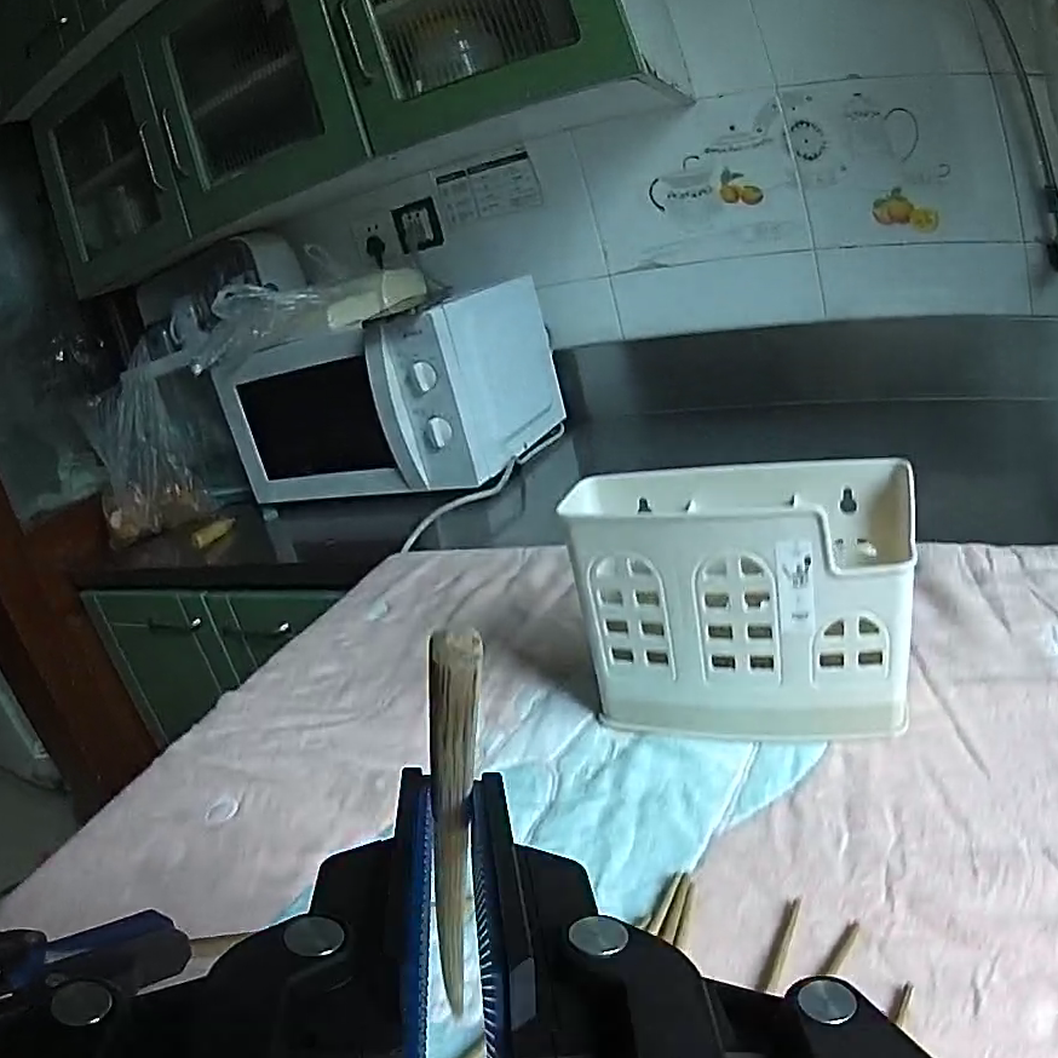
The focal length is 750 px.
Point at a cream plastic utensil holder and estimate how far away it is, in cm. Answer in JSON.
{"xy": [748, 599], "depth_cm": 36.5}
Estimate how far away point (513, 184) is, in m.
1.060
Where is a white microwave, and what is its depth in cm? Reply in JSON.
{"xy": [432, 397], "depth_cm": 91.9}
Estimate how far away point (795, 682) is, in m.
0.375
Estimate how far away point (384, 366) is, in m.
0.916
